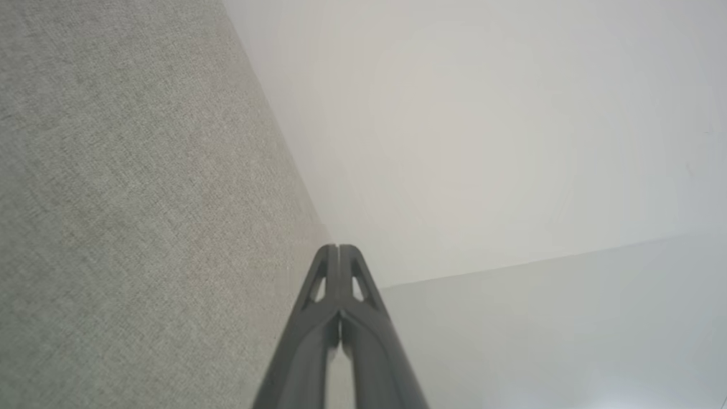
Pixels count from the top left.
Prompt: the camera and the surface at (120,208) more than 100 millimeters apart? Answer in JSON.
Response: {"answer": true}

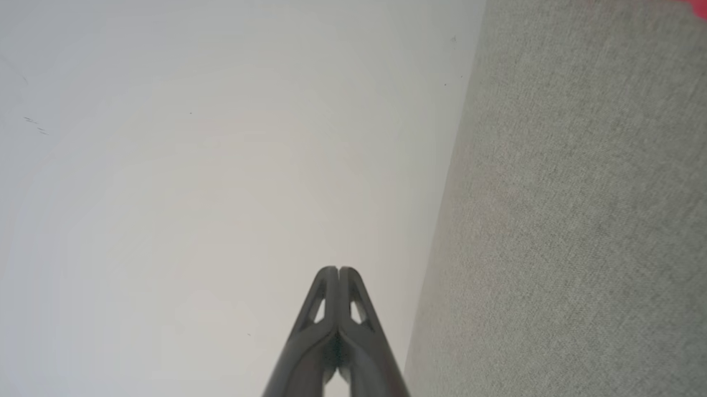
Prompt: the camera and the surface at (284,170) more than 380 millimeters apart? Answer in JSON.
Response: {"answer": true}

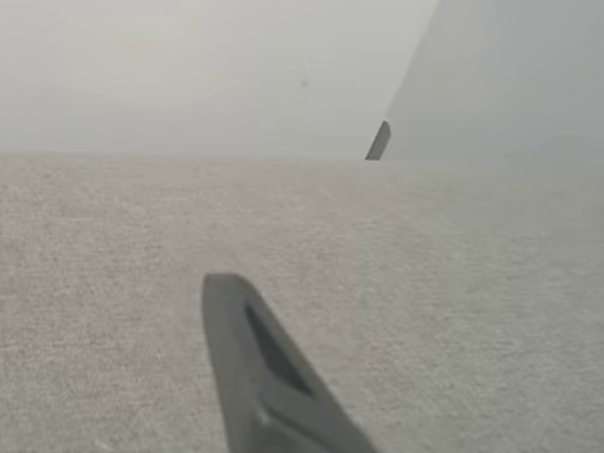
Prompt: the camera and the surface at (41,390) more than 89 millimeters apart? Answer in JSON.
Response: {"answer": true}

